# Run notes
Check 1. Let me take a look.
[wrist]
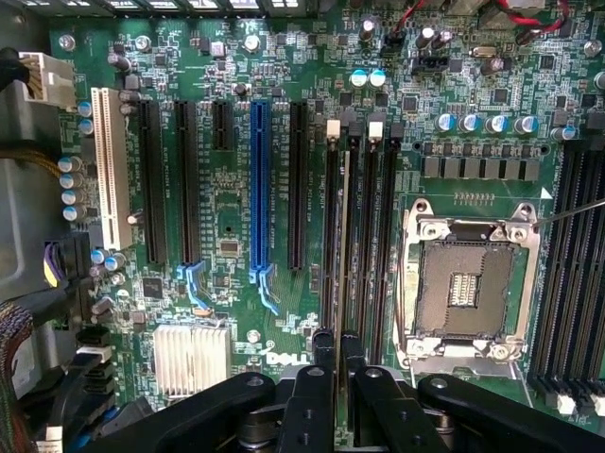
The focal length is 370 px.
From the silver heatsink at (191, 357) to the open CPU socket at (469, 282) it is 7 inches.
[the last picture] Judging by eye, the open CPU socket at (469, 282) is 8 inches from the camera.
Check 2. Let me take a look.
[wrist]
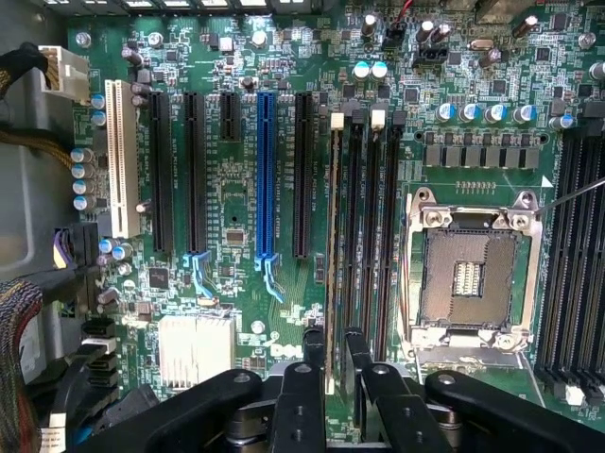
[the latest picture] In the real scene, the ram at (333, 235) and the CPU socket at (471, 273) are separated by 3 inches, point to point.
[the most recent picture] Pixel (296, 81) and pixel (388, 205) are 3 inches apart.
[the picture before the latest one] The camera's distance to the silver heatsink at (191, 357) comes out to 9 inches.
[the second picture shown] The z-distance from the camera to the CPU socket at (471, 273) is 8 inches.
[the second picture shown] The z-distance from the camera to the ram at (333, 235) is 8 inches.
